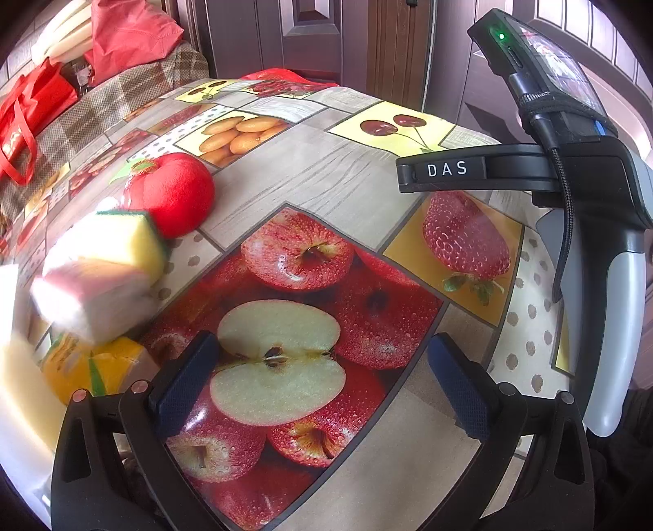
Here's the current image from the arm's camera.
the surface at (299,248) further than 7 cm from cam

Yes.

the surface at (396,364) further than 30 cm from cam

No.

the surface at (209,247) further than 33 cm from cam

No.

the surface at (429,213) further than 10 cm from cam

Yes.

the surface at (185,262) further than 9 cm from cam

Yes.

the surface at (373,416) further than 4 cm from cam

Yes.

